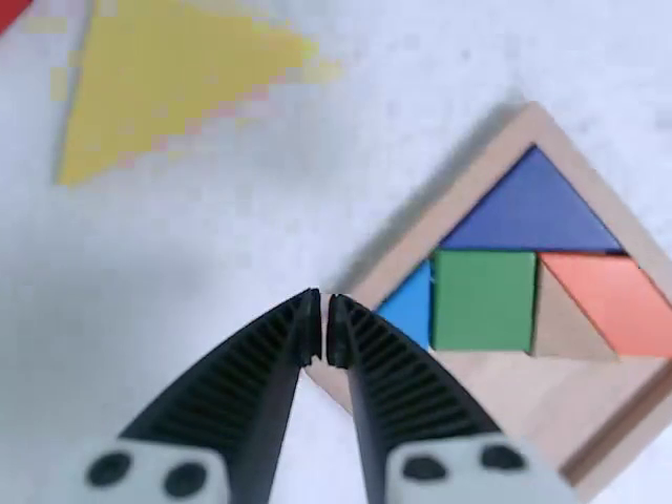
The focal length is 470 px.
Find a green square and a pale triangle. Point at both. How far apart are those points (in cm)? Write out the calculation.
Green square: pixel (483, 299), depth: about 16.2 cm
Pale triangle: pixel (567, 329), depth: about 16.9 cm
Gap across the image: about 3.4 cm
Depth gap = 16.9 - 16.2 = 0.7 cm
Straight-line distance = sqrt(gap across the image^2 + depth gap^2) = sqrt(3.4^2 + 0.7^2) = 3.5 cm
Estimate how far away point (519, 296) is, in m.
0.16
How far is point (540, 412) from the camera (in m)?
0.18
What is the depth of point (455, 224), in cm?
16.2
